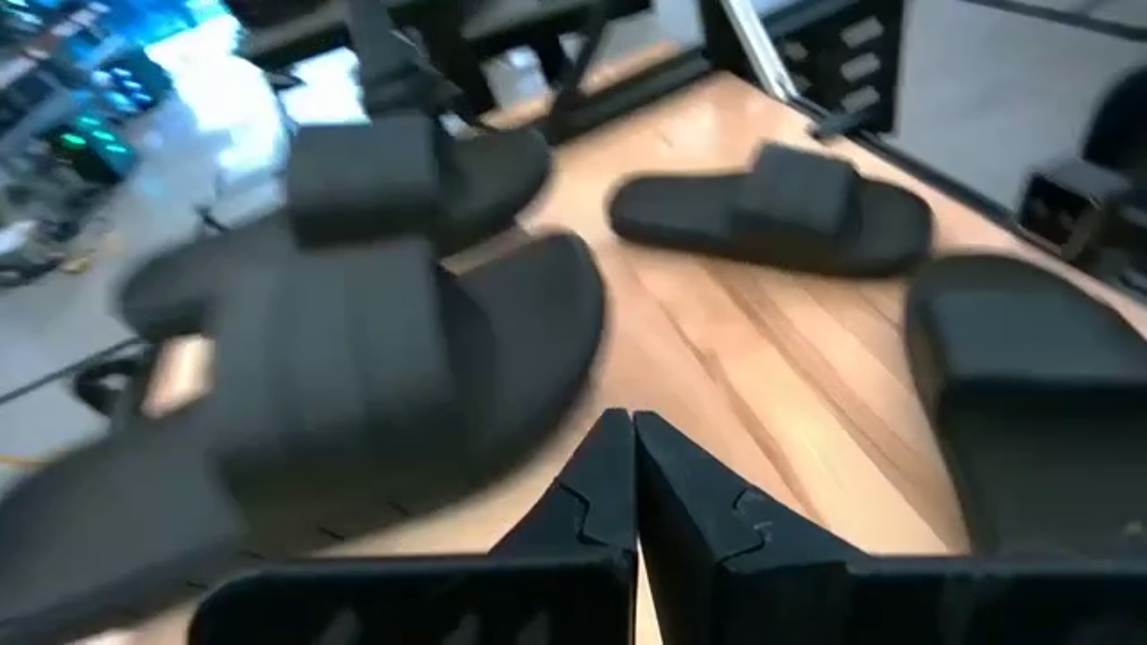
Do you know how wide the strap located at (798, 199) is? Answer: 7.8 centimeters.
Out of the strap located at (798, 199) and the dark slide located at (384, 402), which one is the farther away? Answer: The strap.
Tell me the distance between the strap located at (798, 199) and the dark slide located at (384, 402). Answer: 33.4 centimeters.
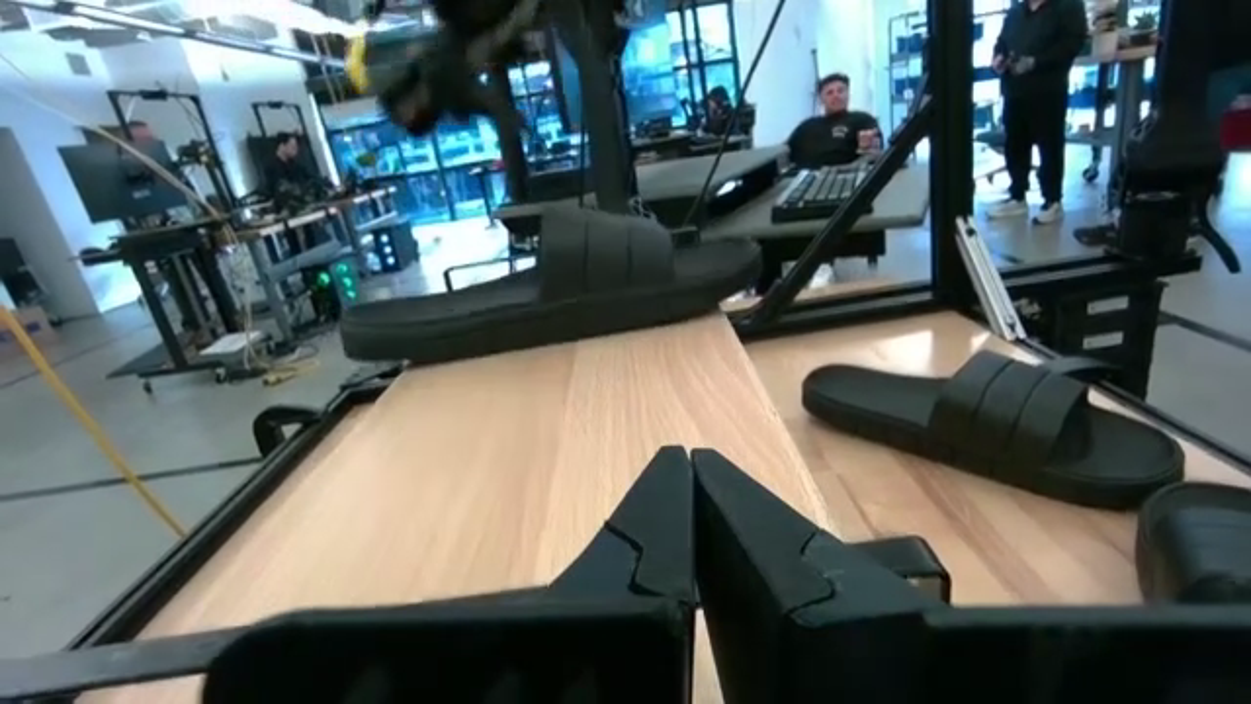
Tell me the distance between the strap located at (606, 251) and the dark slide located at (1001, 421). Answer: 28.1 centimeters.
